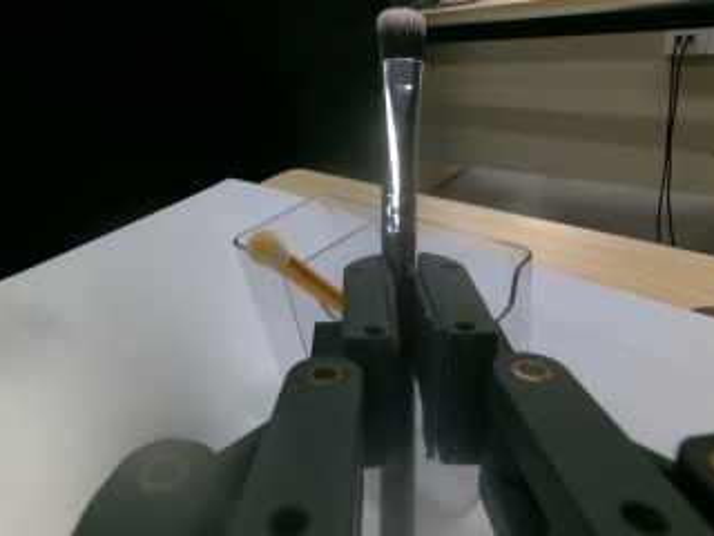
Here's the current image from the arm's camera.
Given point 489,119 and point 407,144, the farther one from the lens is point 489,119.
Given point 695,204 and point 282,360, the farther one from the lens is point 695,204.
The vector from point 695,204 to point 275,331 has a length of 138.6 centimetres.
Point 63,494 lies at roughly 24.5 centimetres from the camera.
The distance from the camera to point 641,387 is 23.9 centimetres.
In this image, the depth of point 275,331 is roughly 24.8 centimetres.
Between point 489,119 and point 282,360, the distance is 144.4 centimetres.
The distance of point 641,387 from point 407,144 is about 21.2 centimetres.
